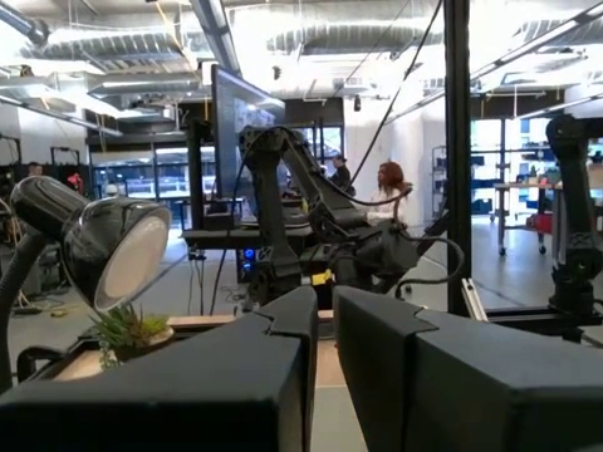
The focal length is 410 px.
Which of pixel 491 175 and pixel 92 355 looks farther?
pixel 491 175

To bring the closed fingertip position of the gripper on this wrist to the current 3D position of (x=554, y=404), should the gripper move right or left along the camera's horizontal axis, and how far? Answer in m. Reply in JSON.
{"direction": "right", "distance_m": 0.017}

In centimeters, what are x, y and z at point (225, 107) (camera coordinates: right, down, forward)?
(-25.1, -39.0, 133.2)

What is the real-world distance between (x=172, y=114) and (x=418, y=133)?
300.1 cm

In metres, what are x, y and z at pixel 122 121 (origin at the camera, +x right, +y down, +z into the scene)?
(-2.260, -1.323, 5.027)

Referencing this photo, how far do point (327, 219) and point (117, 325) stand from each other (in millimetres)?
369

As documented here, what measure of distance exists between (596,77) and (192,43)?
456.9 centimetres

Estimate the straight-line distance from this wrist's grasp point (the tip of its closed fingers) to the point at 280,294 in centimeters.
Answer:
68.9

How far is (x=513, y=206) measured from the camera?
4.917 m

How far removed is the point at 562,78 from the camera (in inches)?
191.90

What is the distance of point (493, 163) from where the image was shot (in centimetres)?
503.9

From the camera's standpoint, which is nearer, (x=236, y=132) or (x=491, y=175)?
(x=236, y=132)

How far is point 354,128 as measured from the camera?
5011 millimetres

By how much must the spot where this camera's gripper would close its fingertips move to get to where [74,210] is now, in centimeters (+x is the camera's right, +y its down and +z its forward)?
(-23.9, -3.6, 29.8)

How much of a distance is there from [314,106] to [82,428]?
520.7cm

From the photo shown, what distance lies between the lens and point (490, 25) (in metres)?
4.050

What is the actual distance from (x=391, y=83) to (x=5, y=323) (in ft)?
16.772

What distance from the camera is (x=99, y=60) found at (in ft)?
13.900

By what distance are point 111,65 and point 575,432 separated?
5426mm

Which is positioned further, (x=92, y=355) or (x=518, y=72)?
(x=518, y=72)

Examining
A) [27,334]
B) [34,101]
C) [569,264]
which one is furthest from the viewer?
[34,101]

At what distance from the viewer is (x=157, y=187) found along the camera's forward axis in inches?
192.69

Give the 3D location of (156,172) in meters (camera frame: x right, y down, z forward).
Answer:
(-1.773, -0.651, 4.889)

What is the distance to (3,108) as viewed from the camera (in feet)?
15.829

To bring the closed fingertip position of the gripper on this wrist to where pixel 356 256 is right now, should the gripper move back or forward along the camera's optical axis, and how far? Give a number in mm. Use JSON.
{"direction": "forward", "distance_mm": 493}

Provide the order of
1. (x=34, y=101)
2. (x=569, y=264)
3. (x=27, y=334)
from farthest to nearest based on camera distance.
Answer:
(x=34, y=101) → (x=27, y=334) → (x=569, y=264)

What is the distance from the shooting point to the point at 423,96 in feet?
15.435
